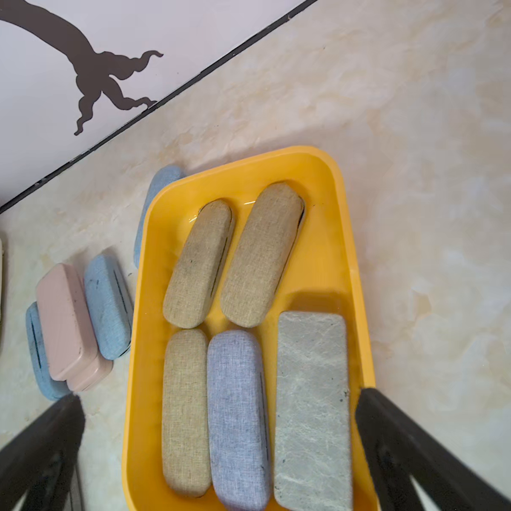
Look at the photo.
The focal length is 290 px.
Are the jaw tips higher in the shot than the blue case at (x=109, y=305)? No.
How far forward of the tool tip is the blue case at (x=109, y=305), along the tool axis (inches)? That'd be 11.2 inches.
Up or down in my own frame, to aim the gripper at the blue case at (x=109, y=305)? In the tool frame, the vertical direction toward the blue case at (x=109, y=305) is down.
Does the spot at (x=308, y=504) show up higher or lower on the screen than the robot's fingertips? In the photo, the spot at (x=308, y=504) appears lower than the robot's fingertips.
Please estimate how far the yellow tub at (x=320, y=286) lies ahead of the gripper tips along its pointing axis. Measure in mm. Roughly 216 millimetres ahead of the tips.
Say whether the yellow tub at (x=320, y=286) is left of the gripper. no
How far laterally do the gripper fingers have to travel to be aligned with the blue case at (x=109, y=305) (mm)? Roughly 171 millimetres left for the blue case at (x=109, y=305).
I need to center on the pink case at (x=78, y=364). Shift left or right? I'm going with left.
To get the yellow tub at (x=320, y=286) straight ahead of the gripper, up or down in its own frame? In gripper coordinates, the vertical direction toward the yellow tub at (x=320, y=286) is down.
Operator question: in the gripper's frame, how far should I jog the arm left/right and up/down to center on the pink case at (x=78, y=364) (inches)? To center the pink case at (x=78, y=364) on the tool axis, the gripper moves 7.9 inches left and 8.8 inches down.
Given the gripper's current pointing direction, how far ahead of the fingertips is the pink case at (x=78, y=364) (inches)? 8.8 inches from the fingertips.
